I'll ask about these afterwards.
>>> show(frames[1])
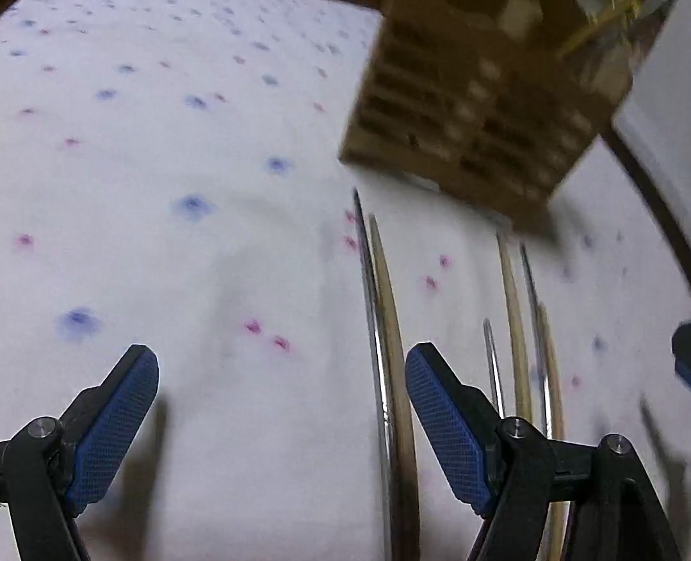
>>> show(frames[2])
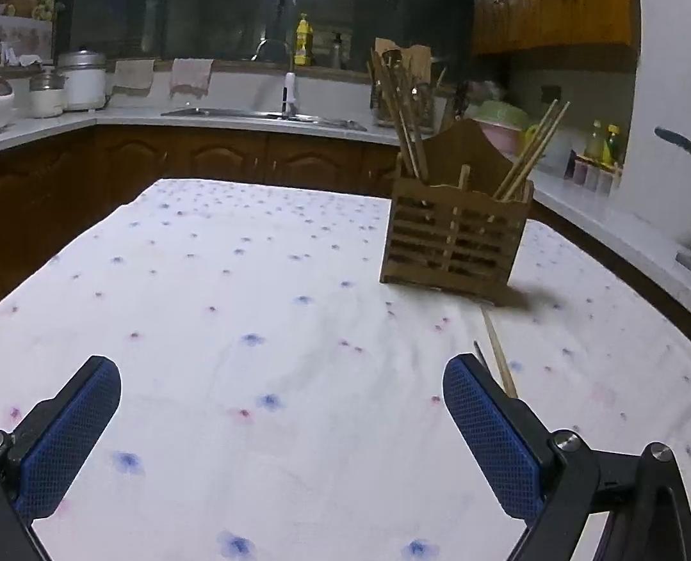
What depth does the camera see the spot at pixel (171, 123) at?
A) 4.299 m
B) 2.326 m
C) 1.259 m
C
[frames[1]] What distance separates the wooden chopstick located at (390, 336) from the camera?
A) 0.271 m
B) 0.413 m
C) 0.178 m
C
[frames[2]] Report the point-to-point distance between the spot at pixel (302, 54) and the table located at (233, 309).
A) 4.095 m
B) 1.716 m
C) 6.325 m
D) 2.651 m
B
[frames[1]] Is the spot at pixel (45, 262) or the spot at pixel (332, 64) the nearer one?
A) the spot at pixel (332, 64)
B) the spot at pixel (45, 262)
B
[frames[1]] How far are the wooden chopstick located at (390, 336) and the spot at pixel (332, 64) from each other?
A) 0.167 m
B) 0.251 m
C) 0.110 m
B
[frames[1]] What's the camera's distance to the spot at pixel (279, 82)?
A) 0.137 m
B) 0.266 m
B
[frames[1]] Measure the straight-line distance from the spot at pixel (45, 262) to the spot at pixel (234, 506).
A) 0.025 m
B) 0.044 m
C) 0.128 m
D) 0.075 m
C
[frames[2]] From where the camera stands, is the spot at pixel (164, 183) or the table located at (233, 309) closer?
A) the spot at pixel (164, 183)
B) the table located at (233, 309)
B
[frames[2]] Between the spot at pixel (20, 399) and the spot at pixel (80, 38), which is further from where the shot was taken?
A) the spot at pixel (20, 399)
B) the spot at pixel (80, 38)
B
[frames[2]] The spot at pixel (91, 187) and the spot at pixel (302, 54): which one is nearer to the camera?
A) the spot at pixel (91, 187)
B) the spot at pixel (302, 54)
A
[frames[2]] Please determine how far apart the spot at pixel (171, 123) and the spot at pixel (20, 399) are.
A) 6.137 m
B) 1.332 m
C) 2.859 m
B
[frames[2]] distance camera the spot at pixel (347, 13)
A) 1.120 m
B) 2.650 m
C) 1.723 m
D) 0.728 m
C
